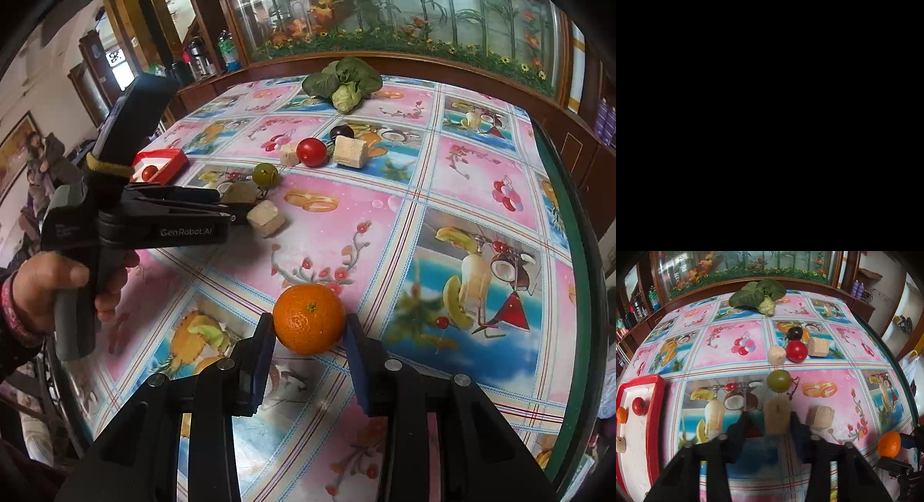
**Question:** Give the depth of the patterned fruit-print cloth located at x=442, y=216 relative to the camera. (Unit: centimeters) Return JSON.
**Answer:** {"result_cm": 17.4}

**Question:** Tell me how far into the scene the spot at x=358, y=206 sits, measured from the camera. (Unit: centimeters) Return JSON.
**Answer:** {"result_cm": 19.6}

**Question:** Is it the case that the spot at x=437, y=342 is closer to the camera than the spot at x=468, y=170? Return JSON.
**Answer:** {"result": true}

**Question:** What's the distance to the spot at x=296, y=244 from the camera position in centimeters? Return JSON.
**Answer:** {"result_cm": 18.7}

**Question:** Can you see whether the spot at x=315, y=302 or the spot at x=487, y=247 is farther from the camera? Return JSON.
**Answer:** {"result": "spot at x=487, y=247"}

